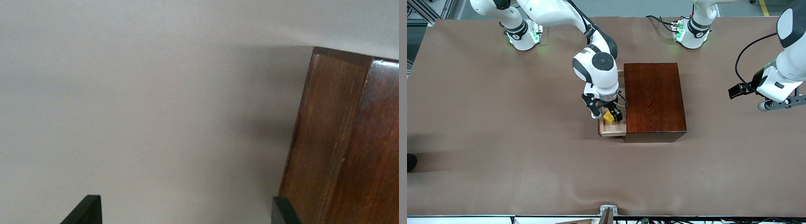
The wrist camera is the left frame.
**Question:** In this image, is the box at <367, 158> less than 0.5 metres from the tips of the fingers?
**Answer:** Yes.

